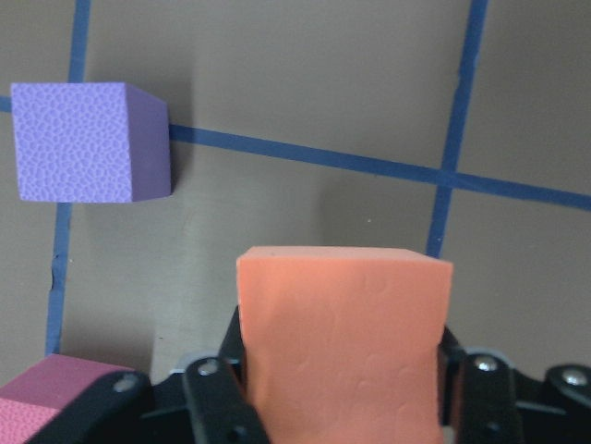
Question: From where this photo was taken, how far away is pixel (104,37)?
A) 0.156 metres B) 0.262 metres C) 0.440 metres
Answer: B

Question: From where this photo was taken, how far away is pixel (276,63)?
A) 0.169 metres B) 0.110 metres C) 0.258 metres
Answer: C

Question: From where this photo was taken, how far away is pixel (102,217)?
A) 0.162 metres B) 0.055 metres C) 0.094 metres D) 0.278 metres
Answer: D

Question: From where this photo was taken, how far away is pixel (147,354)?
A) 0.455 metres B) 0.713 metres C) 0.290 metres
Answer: C

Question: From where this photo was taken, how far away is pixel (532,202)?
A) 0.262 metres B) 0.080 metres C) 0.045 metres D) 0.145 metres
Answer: A

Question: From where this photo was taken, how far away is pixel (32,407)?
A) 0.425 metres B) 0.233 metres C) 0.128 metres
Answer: B

